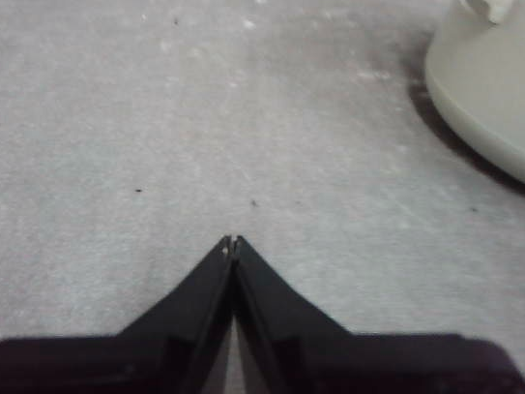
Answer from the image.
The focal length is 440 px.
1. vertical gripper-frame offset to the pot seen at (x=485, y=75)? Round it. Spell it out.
Two centimetres up.
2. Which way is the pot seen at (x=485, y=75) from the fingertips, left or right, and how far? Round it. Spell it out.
Seventeen centimetres to the right.
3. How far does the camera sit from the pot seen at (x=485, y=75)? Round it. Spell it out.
Thirty centimetres.
